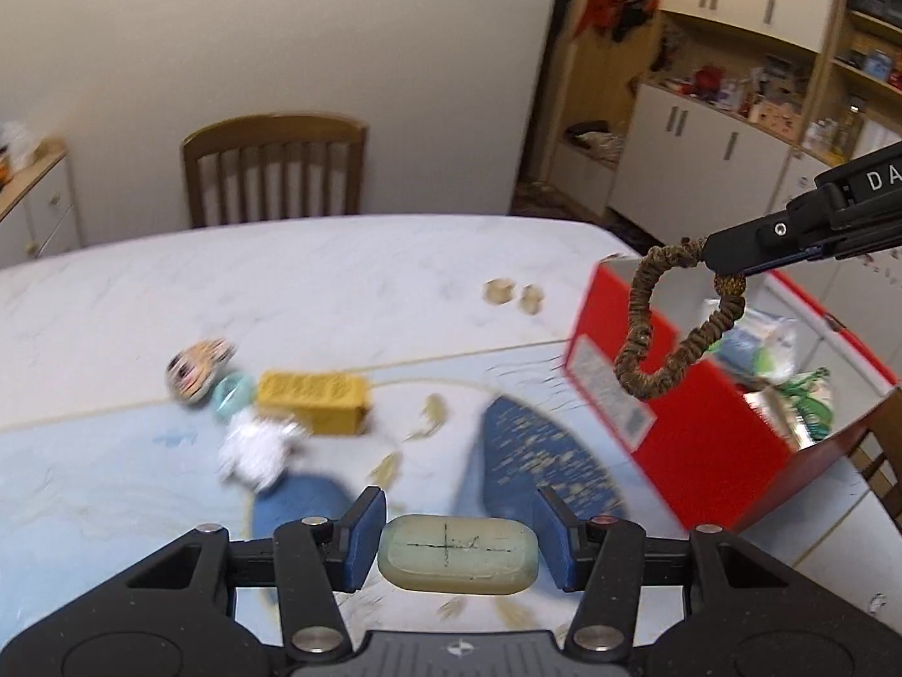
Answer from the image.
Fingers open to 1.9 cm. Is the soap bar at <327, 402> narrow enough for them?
No
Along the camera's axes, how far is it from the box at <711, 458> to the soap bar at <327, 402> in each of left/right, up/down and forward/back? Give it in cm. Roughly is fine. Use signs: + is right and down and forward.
-25, -4, 3
